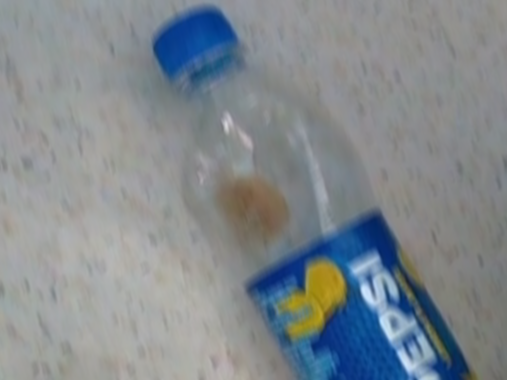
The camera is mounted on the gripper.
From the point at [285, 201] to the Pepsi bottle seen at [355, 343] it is 52 mm.
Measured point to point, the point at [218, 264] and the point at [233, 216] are 39 mm apart.
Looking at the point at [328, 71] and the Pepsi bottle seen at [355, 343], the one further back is the point at [328, 71].
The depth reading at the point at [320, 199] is 223 mm.
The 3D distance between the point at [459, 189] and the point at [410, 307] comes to 105 mm.
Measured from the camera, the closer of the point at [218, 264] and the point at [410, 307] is the point at [410, 307].
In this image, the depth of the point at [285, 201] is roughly 225 mm.
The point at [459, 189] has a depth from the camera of 303 mm.
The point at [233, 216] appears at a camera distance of 233 mm.
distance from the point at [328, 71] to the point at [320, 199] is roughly 98 mm
